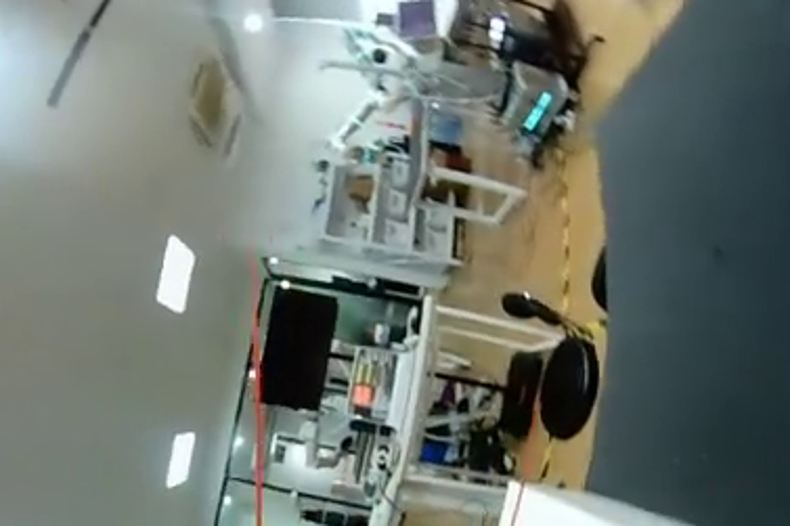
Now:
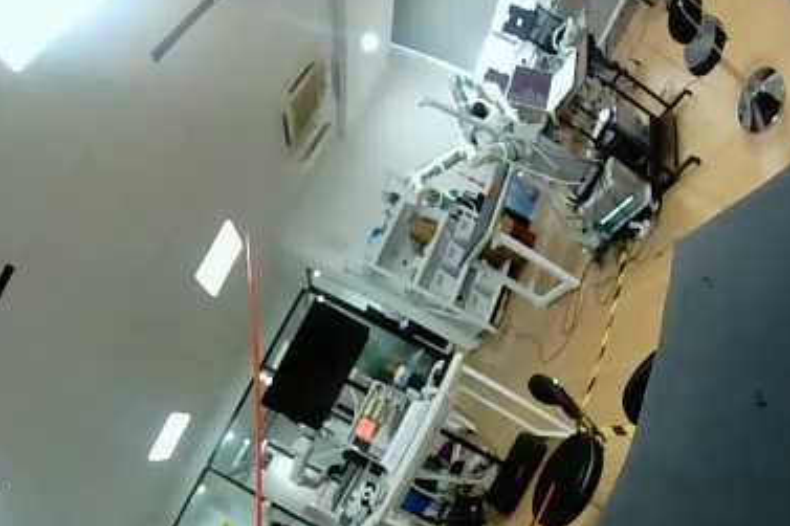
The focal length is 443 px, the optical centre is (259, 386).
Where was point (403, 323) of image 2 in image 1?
[371, 283]
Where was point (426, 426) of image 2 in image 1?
[418, 375]
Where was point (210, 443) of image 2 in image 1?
[222, 453]
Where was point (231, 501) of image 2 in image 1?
[258, 503]
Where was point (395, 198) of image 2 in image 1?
[324, 165]
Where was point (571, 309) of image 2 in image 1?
[525, 219]
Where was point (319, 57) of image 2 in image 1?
[209, 54]
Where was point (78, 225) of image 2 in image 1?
[28, 286]
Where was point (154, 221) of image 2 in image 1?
[99, 259]
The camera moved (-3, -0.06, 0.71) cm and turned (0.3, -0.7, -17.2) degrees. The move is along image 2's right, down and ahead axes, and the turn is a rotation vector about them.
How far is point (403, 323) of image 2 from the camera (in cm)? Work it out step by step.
In image 1: (371, 283)
Lens distortion: small
With the camera's turn undone = (371, 283) rotated by (-0.3, 0.7, 17.2) degrees = (402, 324)
Disparity in x = 402 − 403 = -1 px, too small to triangulate
Depth ≈ 587.7 cm
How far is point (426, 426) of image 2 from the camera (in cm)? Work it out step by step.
In image 1: (418, 375)
Lens distortion: too large to triangulate
Depth ≈ 174.3 cm
